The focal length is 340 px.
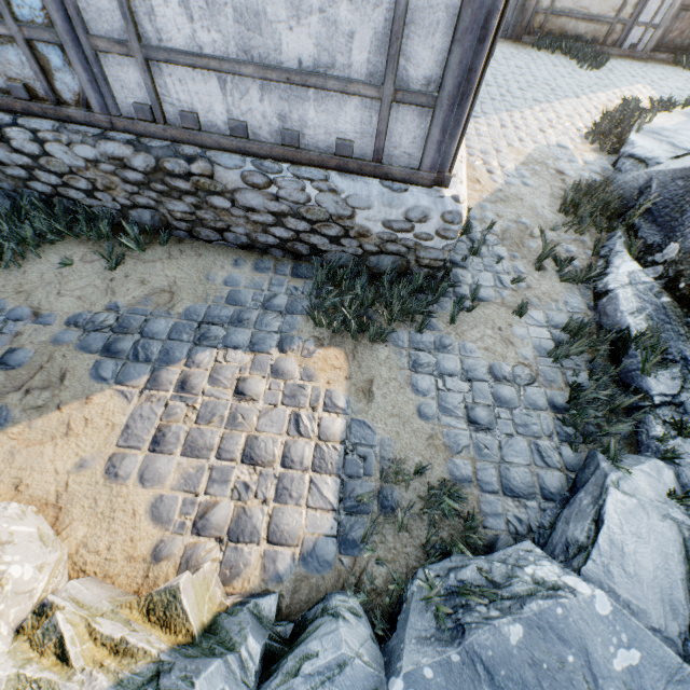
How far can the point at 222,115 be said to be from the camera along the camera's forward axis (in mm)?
3004

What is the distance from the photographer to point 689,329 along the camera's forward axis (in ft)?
11.3

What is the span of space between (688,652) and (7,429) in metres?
4.70

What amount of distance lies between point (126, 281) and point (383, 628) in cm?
367

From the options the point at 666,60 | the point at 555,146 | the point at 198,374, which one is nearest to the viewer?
the point at 198,374

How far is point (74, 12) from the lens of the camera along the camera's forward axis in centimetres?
257

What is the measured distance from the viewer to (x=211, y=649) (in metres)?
1.77

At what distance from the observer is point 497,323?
3600 millimetres

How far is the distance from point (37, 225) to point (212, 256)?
177cm

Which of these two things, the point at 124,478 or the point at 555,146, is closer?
the point at 124,478

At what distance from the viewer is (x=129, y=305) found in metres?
3.35

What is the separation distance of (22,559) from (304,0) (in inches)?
153

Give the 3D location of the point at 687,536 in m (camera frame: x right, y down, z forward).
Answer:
(2.35, 1.32, 2.37)

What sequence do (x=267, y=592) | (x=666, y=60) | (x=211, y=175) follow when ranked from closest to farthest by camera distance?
(x=267, y=592)
(x=211, y=175)
(x=666, y=60)

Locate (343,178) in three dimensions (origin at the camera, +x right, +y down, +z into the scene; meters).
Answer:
(-0.01, -1.51, 3.12)

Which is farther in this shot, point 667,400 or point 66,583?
point 667,400

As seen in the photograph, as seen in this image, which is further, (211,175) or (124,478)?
(211,175)

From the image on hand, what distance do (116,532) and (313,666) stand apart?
1.50 m

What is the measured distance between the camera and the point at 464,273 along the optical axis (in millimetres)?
4004

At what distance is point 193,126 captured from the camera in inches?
121

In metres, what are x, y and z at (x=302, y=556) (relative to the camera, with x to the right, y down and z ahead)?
(-0.28, 1.40, 2.29)

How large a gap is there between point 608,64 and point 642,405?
10958 mm

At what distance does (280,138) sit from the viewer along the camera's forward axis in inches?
121
